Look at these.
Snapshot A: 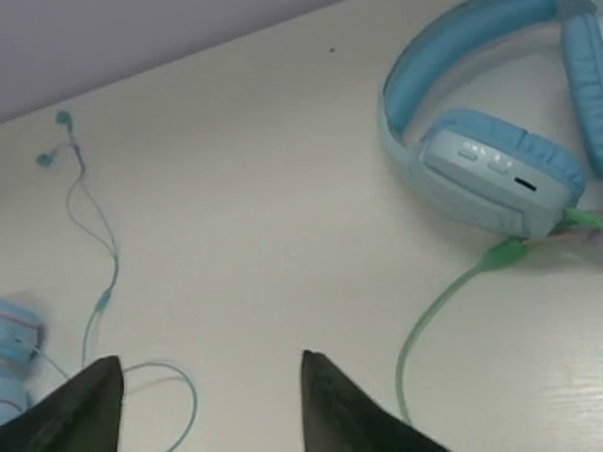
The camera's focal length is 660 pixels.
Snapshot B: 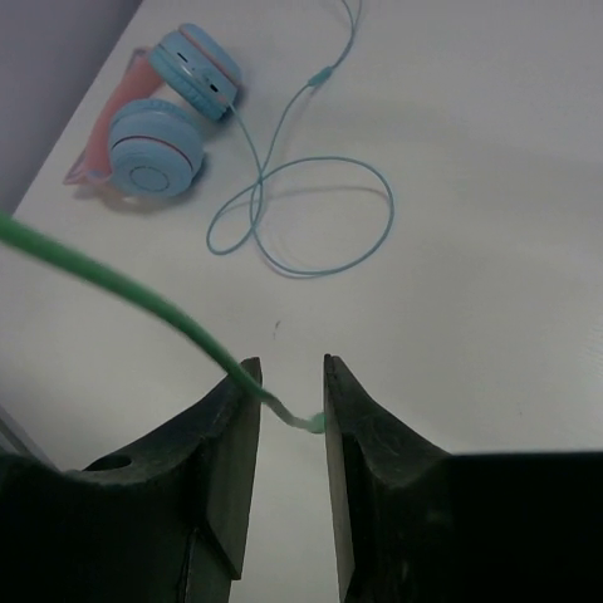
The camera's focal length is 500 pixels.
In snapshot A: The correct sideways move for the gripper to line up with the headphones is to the right.
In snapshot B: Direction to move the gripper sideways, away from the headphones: right.
